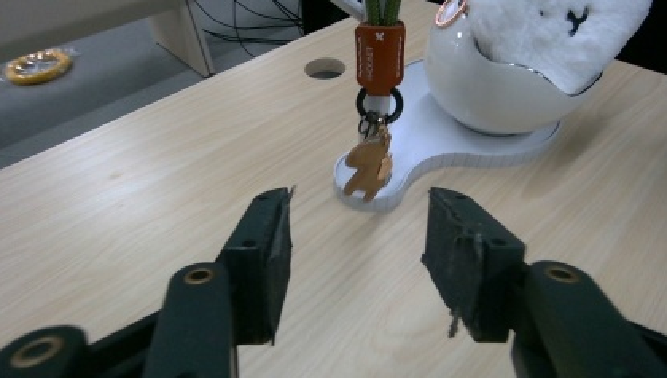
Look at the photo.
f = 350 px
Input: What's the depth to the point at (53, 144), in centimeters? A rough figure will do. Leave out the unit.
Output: 136
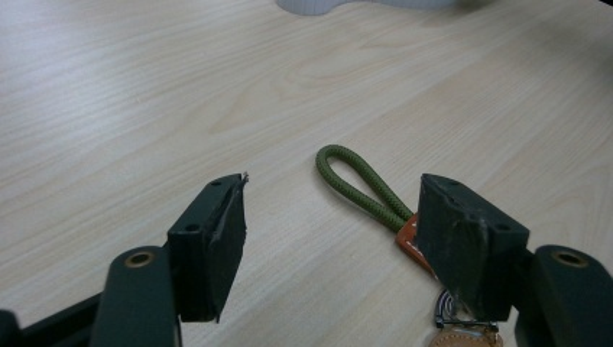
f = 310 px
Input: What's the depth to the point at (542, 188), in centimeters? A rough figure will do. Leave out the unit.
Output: 21
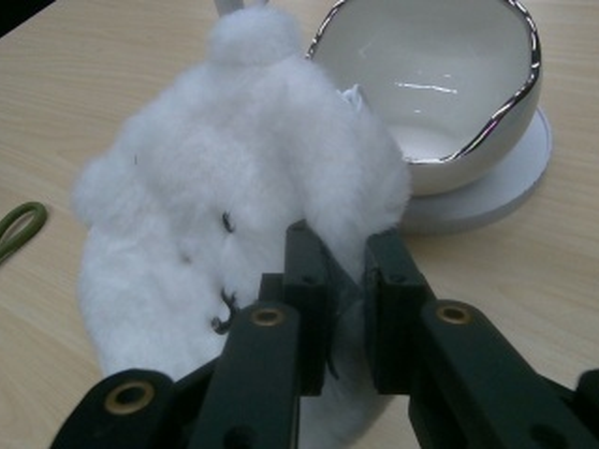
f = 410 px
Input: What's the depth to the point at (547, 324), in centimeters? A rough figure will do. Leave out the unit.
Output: 22
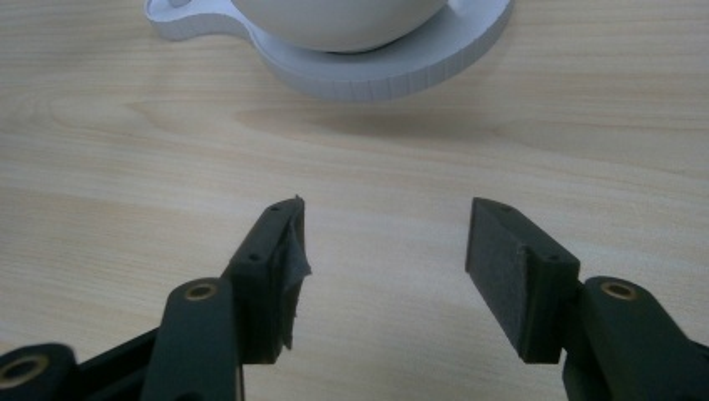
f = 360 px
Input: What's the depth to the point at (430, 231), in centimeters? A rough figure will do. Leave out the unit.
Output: 16
